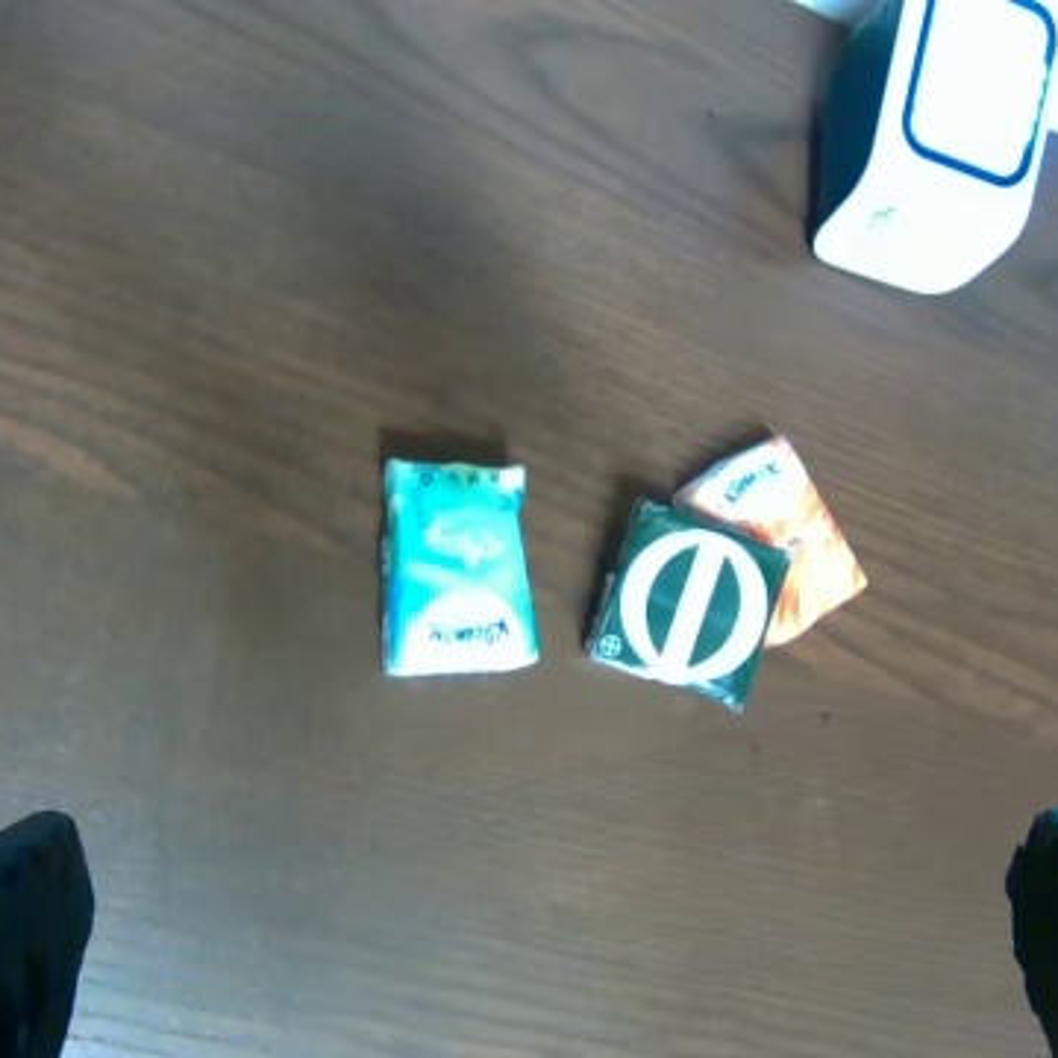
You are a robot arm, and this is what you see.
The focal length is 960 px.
Is the white barcode scanner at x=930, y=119's pixel x-coordinate less than half the image width? Answer: no
After a left-right flip of the image, is the white barcode scanner to the right or left of the teal packet at x=459, y=601? Answer: left
If the photo were rotated 90 degrees counterclockwise, would the round logo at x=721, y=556 appear below or above the teal packet at x=459, y=601? Answer: above
